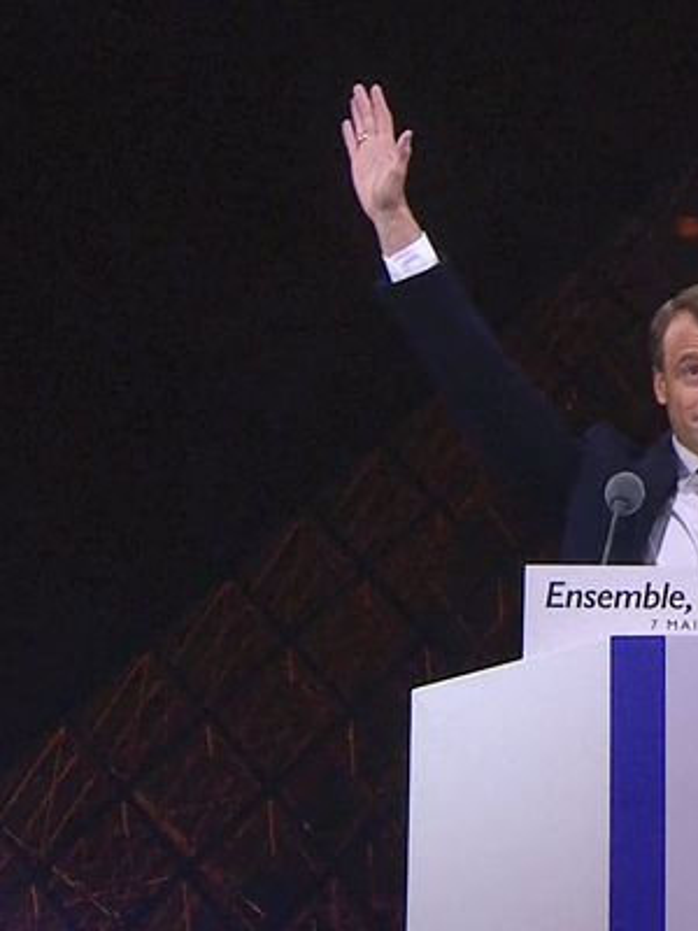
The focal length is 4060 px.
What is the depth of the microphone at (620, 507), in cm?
496.1
